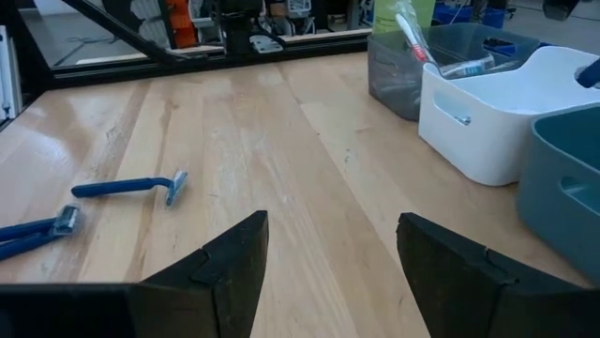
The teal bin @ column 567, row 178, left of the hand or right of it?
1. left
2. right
2

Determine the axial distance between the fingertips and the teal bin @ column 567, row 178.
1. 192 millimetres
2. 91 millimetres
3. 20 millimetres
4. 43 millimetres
2

